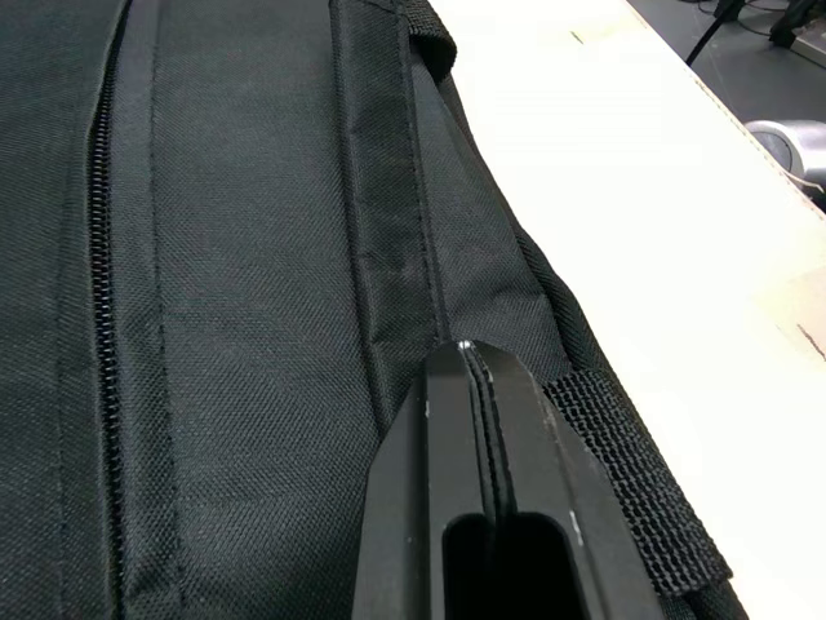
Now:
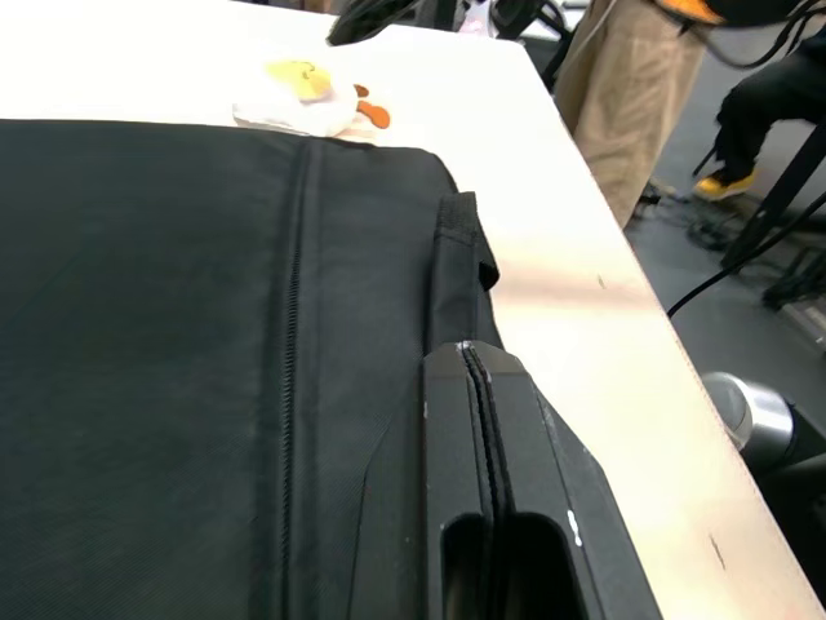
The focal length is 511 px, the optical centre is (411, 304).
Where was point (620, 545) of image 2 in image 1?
on the gripper
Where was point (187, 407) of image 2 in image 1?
out of view
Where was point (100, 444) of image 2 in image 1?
out of view
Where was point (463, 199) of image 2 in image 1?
out of view
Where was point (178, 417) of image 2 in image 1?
out of view
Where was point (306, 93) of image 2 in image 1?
out of view
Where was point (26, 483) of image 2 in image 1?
out of view
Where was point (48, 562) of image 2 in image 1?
out of view
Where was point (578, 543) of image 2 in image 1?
on the gripper
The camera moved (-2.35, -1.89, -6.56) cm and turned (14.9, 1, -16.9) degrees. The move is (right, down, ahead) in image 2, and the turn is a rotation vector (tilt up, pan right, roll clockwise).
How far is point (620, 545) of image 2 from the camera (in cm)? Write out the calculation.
Same point in image 1: it moves with the camera, so can't triangulate
Depth: about 5.7 cm
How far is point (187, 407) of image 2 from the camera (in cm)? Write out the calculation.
Same point in image 1: out of view, so can't triangulate
Depth: about 17.4 cm
